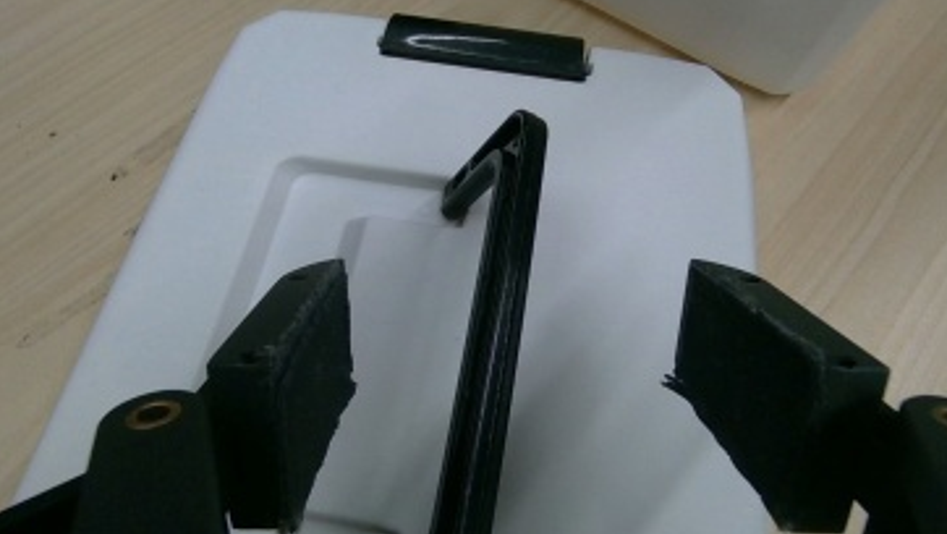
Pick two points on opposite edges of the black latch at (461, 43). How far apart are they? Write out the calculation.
Physical span ≈ 6.7 cm
Edges: (384, 33), (586, 61)
Span in pixels = √((586 − 384)² + (61 − 33)²) = 204 px
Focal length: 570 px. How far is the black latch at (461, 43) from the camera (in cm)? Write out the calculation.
Distance from the camera = focal length × physical span / span in pixels = 570 × 6.7 / 204 = 18.7 cm
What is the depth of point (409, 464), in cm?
13.9
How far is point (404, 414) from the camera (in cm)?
14.4
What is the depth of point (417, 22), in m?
0.189
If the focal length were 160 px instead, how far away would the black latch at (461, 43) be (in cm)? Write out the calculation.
Distance from the camera = focal length × physical span / span in pixels = 160 × 6.7 / 204 = 5.3 cm
